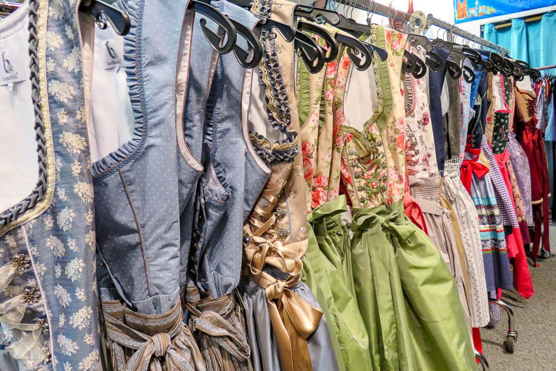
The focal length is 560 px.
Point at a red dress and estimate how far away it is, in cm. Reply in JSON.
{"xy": [535, 162], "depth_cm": 291.7}
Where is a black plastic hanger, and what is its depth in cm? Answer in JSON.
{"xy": [339, 24], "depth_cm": 151.7}
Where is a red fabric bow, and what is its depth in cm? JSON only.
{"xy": [472, 168], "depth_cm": 200.5}
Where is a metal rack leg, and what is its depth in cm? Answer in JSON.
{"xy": [510, 324], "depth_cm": 232.5}
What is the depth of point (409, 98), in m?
1.610
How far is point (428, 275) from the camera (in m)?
1.489
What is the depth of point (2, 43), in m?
1.052
